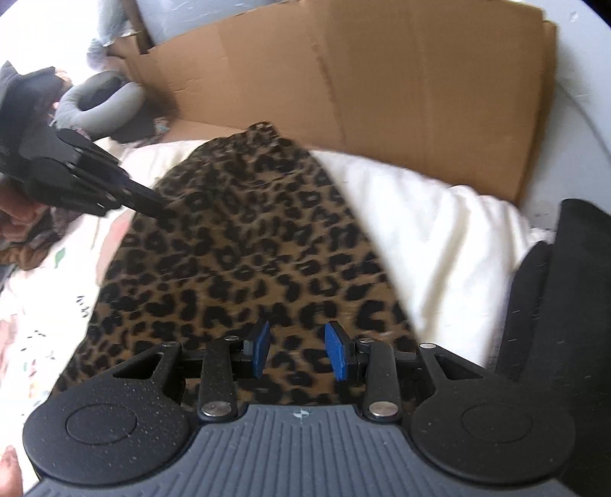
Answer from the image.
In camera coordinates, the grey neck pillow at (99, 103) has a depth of 19 inches.
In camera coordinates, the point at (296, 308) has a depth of 8 inches.
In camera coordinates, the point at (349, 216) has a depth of 9 inches.
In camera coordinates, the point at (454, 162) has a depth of 10 inches.
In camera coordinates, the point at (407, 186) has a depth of 11 inches.
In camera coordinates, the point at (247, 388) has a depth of 7 inches.
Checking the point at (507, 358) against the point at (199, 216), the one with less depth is the point at (507, 358).
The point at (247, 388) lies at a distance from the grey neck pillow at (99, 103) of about 30 inches.
